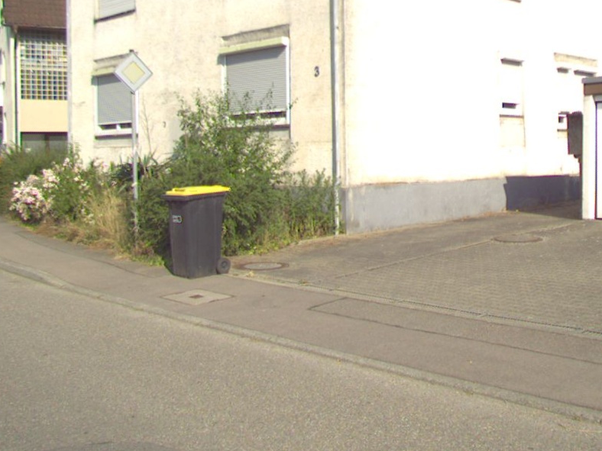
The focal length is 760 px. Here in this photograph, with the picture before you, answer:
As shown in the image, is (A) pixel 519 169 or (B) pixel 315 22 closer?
(B) pixel 315 22

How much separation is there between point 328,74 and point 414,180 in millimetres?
2558

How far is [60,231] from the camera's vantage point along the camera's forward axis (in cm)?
1427

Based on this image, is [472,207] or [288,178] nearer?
[288,178]

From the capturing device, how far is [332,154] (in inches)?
508

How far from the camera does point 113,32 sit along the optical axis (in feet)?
59.7

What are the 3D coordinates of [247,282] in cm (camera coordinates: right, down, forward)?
(-61, 66, 939)

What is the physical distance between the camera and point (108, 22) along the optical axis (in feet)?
60.0

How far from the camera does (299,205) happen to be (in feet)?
41.1

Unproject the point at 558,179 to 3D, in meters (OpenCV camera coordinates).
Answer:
(6.08, -1.04, 17.39)

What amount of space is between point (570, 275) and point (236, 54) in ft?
26.6

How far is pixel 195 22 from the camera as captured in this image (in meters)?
15.6

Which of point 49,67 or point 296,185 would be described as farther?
point 49,67

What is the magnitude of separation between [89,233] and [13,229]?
4478 mm

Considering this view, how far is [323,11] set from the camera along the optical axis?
42.1 ft

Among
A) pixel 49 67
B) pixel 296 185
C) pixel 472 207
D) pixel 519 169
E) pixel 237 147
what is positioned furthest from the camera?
pixel 49 67

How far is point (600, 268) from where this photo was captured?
9.05 meters

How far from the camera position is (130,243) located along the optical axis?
1160cm

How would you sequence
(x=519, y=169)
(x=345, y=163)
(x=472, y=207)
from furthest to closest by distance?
(x=519, y=169), (x=472, y=207), (x=345, y=163)

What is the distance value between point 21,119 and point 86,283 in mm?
24088

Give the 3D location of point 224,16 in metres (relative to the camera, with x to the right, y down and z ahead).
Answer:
(-1.46, -3.98, 14.86)

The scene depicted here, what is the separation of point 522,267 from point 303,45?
5914mm

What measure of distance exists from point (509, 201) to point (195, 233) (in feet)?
28.6
